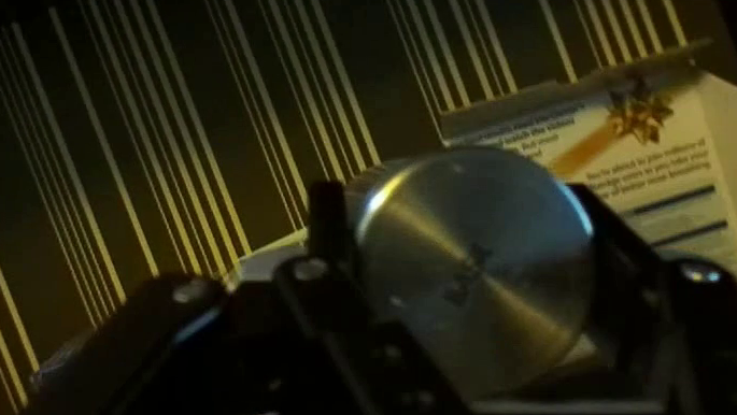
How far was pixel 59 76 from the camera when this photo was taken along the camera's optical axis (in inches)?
17.93

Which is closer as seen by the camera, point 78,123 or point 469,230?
point 469,230

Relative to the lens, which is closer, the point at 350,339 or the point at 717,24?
the point at 350,339

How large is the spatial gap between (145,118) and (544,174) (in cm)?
35.3

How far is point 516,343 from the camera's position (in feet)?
0.491

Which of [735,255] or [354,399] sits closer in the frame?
[354,399]

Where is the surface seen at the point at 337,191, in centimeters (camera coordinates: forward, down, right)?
(15.7, -0.3, -0.6)

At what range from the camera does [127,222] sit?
46.6cm

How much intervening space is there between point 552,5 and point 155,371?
41.6 centimetres

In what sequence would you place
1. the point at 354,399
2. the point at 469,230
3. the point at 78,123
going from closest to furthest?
the point at 354,399 → the point at 469,230 → the point at 78,123

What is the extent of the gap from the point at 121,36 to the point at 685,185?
1.119 ft

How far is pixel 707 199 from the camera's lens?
471mm

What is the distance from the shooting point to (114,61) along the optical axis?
0.457m

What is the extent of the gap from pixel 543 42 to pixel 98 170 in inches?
10.85

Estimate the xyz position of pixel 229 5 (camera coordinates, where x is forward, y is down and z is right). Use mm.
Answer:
(458, -120, -83)

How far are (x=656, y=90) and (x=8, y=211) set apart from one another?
0.389m

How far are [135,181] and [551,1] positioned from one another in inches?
10.59

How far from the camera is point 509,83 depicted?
0.470m

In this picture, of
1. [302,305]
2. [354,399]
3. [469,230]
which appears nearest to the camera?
[354,399]

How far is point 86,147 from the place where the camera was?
46.0 cm

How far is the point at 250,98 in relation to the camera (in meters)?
0.464

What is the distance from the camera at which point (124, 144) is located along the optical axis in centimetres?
46.2

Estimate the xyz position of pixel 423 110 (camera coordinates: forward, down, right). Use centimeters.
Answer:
(46.9, -5.8, 3.2)
